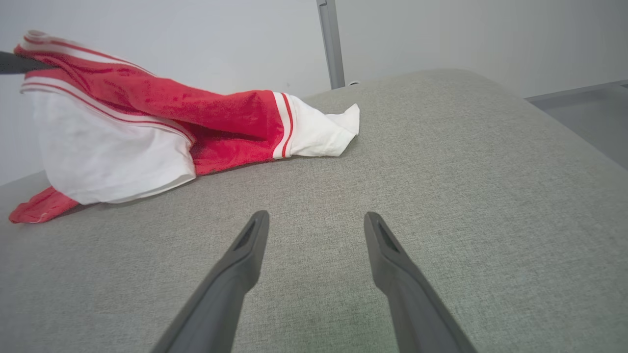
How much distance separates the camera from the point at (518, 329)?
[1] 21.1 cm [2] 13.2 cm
[2]
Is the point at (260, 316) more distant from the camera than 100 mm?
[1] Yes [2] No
[1]
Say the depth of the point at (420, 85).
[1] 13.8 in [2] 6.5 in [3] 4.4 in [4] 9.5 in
[1]
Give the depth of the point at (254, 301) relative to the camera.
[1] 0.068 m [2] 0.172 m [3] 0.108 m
[2]
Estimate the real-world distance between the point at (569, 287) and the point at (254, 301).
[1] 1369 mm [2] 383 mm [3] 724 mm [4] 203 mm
[4]
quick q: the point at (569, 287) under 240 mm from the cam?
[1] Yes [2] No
[1]
